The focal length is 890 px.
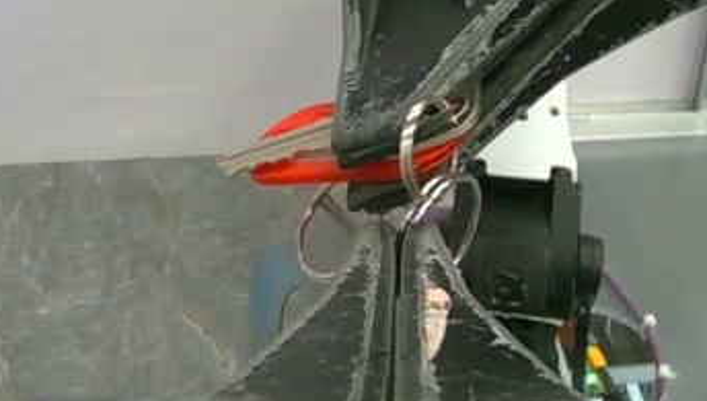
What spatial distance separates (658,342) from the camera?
0.575 meters

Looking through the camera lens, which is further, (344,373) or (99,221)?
(99,221)

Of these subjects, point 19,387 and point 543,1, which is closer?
point 543,1

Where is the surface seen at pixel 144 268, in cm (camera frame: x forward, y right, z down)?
(65.4, -14.8, 4.8)

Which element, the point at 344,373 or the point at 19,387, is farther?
the point at 19,387

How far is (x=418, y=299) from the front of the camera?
0.109 meters

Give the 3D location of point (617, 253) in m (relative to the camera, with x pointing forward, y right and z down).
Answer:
(0.645, 0.195, 0.039)

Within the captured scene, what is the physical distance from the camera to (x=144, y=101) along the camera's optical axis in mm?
778

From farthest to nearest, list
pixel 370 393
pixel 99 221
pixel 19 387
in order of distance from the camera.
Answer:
pixel 99 221
pixel 19 387
pixel 370 393

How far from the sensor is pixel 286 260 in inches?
25.78

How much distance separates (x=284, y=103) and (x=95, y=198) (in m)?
0.179

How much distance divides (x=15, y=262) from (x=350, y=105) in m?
0.569

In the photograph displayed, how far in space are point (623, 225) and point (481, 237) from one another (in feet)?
0.834

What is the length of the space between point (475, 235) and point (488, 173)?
37mm

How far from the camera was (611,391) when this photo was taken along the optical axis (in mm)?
546

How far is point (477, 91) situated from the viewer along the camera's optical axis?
152 mm

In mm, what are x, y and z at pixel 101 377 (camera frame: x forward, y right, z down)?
(573, -155, 109)

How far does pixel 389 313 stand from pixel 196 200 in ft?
2.046

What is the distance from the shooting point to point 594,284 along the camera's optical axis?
18.41 inches

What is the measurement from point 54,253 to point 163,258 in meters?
0.081

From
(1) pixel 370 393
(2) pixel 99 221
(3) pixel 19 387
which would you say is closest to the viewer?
(1) pixel 370 393

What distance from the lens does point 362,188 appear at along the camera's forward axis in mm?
153

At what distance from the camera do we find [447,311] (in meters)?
0.103
